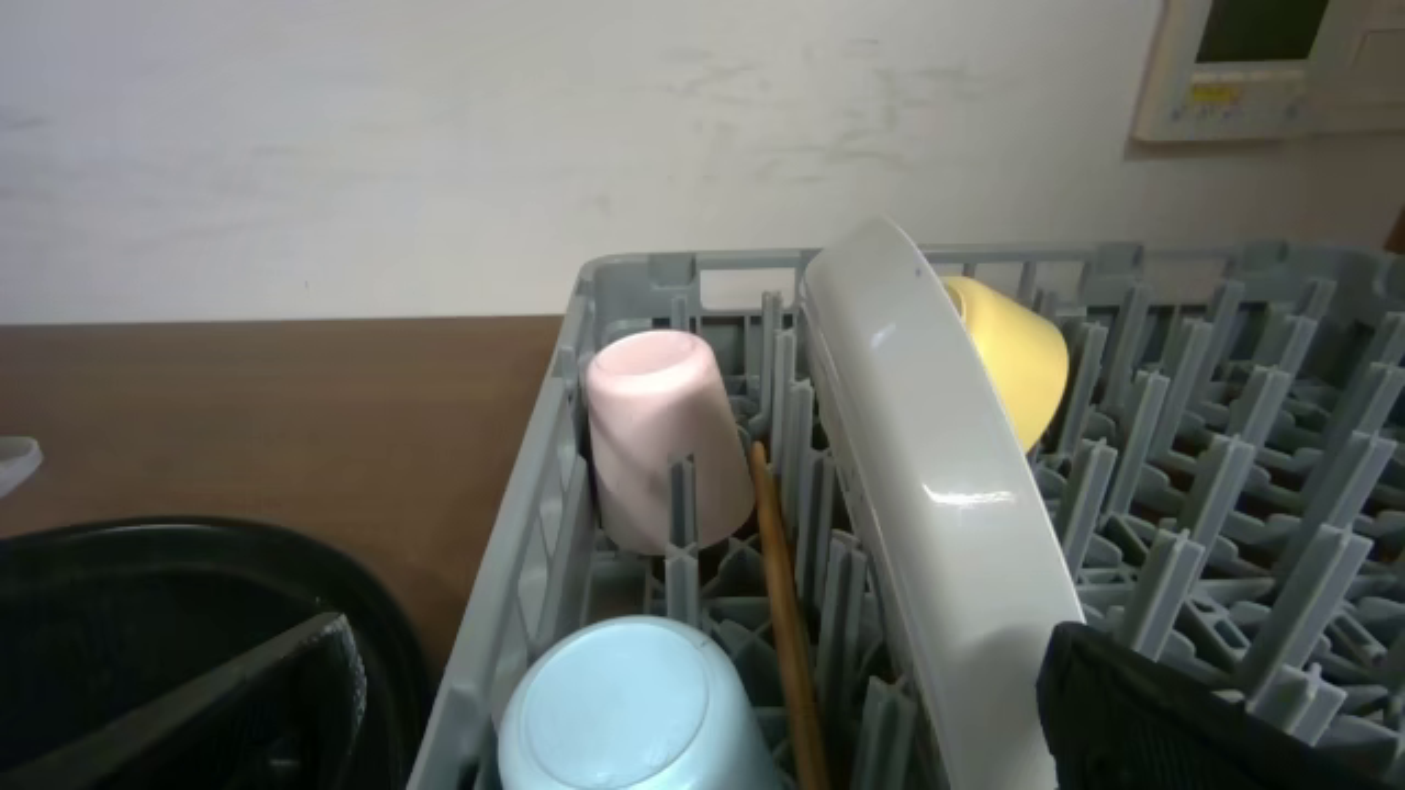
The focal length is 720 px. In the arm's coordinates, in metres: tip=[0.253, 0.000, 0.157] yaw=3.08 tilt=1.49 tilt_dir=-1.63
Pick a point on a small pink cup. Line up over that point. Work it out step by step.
Small pink cup: at (661, 409)
Where the gripper would land: below the picture
Error right in the picture ≈ -0.018 m
Error up in the picture ≈ 0.191 m
Picture right, in the arm's axes = (cos(yaw), sin(yaw)) = (cos(3.08), sin(3.08)) = (-0.998, 0.062)
Picture up, in the arm's axes = (-sin(yaw), cos(yaw)) = (-0.062, -0.998)
Move = error right × picture right + error up × picture up = -0.018 × (-0.998, 0.062) + 0.191 × (-0.062, -0.998) = (0.006, -0.192) m
Goal = tip + move = (0.253, 0.000) + (0.006, -0.192) = (0.259, -0.192) m
Length of the move = √(0.006² + (-0.192)²) = 0.192 m
Lined up already (within 0.02 m)? 0.192 ≥ 0.02, so no
